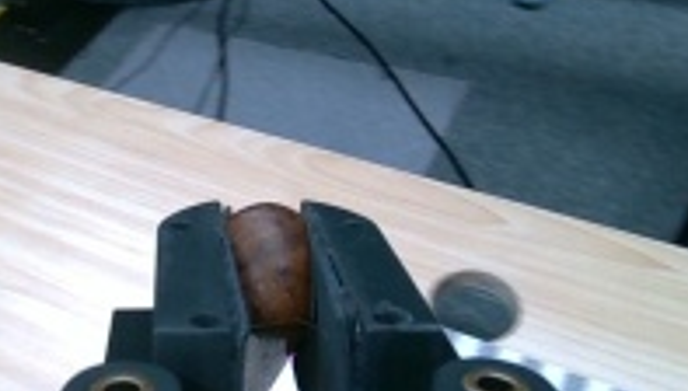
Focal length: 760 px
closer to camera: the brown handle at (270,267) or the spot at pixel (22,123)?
The brown handle at (270,267)
